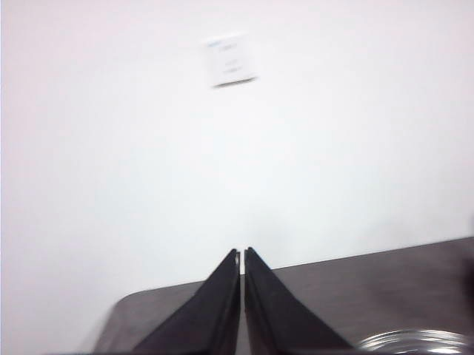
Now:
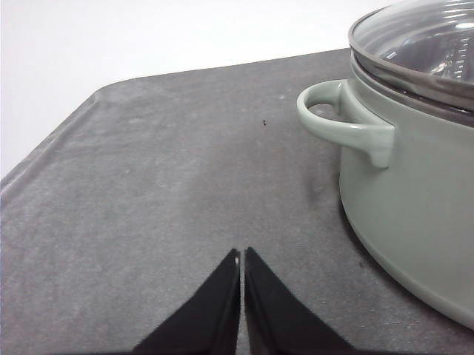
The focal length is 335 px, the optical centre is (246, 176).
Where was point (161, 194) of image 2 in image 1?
out of view
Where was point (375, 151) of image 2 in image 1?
out of view
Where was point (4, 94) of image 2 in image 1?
[25, 311]
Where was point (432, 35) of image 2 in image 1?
out of view
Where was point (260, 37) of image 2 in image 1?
hidden
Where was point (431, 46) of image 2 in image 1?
out of view
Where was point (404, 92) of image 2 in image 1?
out of view
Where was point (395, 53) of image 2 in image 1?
out of view
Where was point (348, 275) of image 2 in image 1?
out of view
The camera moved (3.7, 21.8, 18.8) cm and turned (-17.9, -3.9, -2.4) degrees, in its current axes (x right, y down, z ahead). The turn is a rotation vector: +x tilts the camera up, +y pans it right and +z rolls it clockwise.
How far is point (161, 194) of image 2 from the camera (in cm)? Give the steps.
Same point in image 1: out of view, so can't triangulate
Depth by eye ≈ 37.3 cm
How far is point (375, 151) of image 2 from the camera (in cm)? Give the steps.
Same point in image 1: out of view, so can't triangulate
Depth by eye ≈ 17.7 cm
